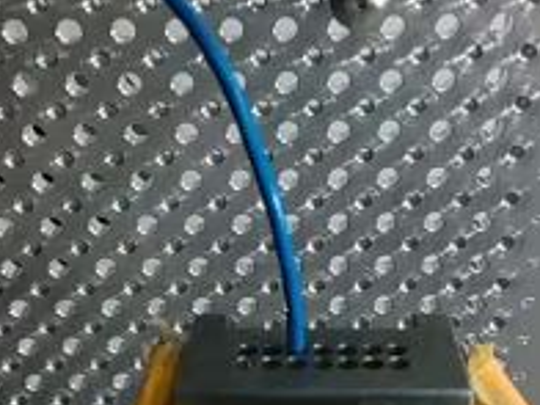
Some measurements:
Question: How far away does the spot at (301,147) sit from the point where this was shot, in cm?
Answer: 33.2 centimetres

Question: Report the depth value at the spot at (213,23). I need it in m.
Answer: 0.314 metres

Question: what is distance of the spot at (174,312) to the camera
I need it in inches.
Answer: 14.4 inches

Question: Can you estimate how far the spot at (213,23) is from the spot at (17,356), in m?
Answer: 0.179 metres

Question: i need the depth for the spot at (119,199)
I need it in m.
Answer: 0.349 metres

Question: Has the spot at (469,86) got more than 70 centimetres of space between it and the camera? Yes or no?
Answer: no

